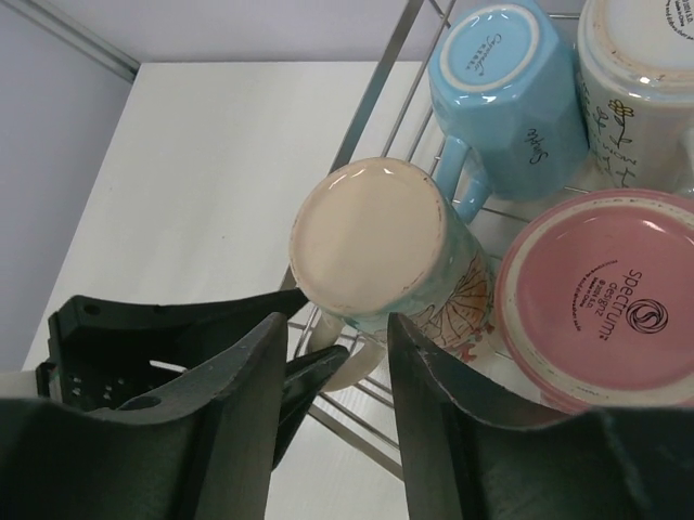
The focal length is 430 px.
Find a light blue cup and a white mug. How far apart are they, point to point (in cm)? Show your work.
Light blue cup: pixel (504, 100), depth ≈ 19.3 cm
White mug: pixel (634, 42), depth ≈ 16.1 cm
Difference across the image ≈ 4.0 cm
Depth difference = 19.3 - 16.1 = 3.2 cm
Distance = √(difference across the image² + depth difference²) = √(4.0² + 3.2²) = 5.1 cm
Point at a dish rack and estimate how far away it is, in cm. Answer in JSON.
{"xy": [358, 414], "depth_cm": 33.9}
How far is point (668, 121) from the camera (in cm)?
16.2
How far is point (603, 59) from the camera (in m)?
0.166
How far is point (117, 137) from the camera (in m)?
0.631
